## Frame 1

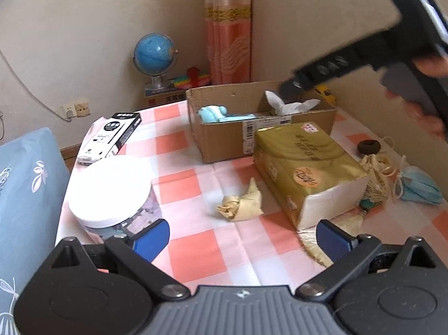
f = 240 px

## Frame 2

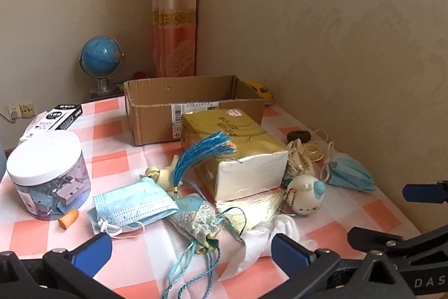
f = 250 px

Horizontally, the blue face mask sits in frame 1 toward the right.
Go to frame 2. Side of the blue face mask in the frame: left.
